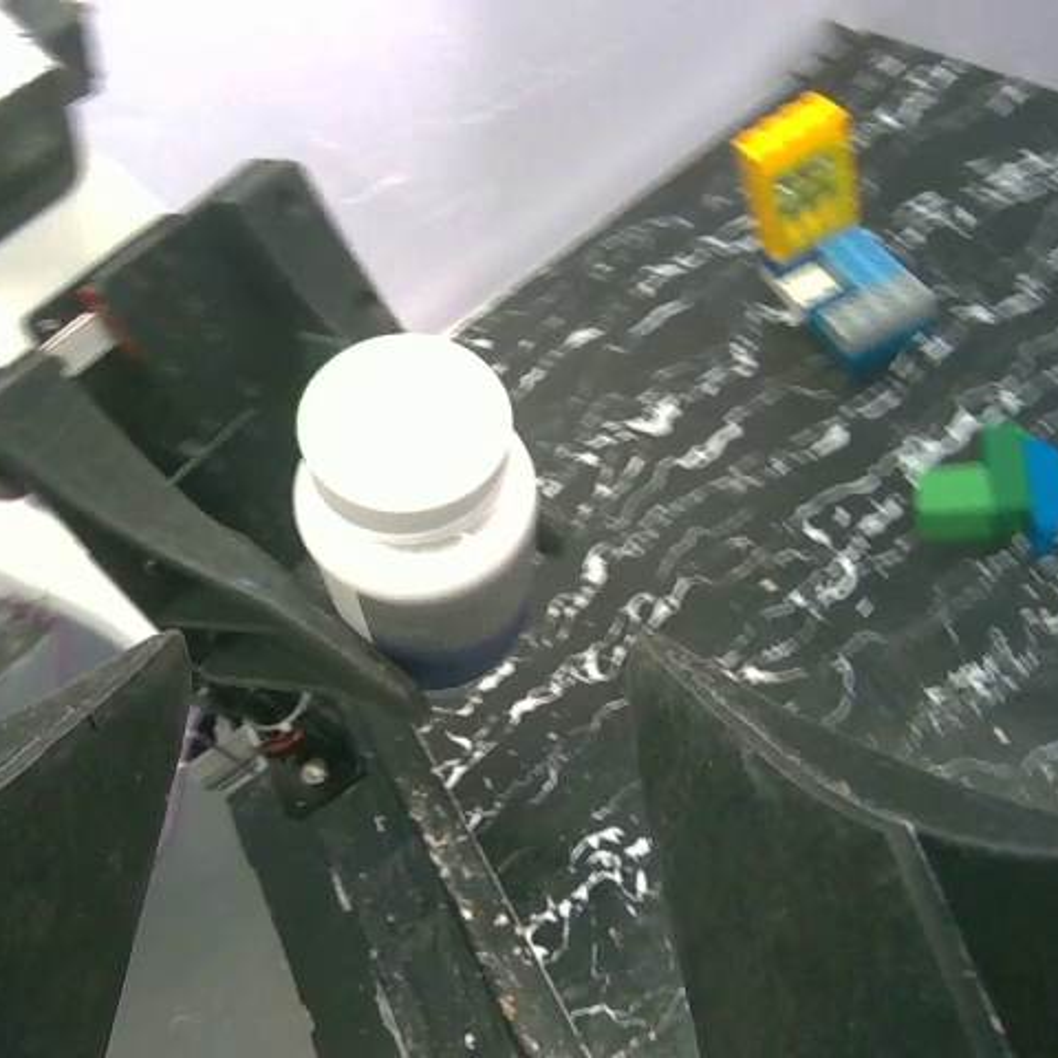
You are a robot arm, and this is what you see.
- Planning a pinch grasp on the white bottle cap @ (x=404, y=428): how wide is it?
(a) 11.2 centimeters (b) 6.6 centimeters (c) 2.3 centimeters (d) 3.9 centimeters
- d
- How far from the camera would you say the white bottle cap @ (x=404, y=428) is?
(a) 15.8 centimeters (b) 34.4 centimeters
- a
